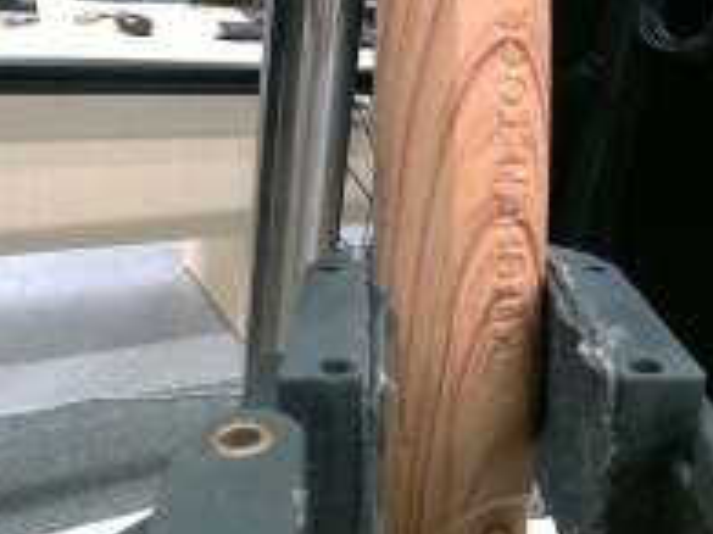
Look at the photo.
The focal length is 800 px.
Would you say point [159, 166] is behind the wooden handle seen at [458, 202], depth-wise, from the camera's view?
Yes
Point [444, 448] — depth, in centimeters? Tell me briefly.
From the lens, point [444, 448] is about 9.3 centimeters away.
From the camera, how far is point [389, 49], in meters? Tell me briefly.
Looking through the camera, point [389, 49] is about 0.096 meters away.
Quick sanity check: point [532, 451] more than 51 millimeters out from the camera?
Yes
